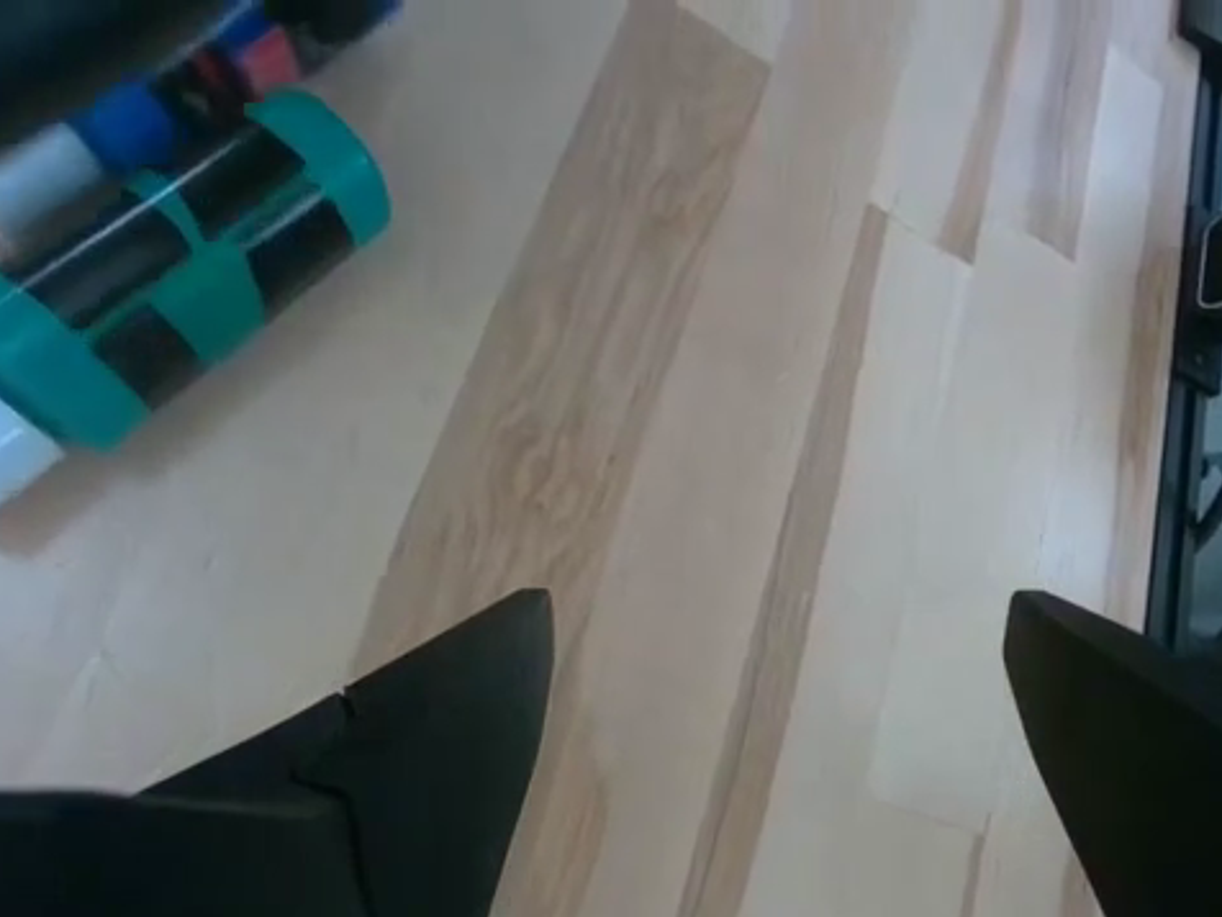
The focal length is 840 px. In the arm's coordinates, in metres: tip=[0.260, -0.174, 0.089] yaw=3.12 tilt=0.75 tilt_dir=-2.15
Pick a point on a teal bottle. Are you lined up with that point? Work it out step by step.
Teal bottle: at (139, 245)
Where the gripper would land, going straight down: (577, 654)
Error right in the picture ≈ -0.093 m
Error up in the picture ≈ 0.067 m
Picture right, in the arm's axes = (cos(yaw), sin(yaw)) = (cos(3.12), sin(3.12)) = (-1.000, 0.022)
Picture up, in the arm's axes = (-sin(yaw), cos(yaw)) = (-0.022, -1.000)
Move = error right × picture right + error up × picture up = -0.093 × (-1.000, 0.022) + 0.067 × (-0.022, -1.000) = (0.092, -0.069) m
Goal = tip + move = (0.260, -0.174) + (0.092, -0.069) = (0.352, -0.243) m
Length of the move = √(0.092² + (-0.069)²) = 0.115 m
Lined up (within 0.02 m)? 0.115 ≥ 0.02, so no
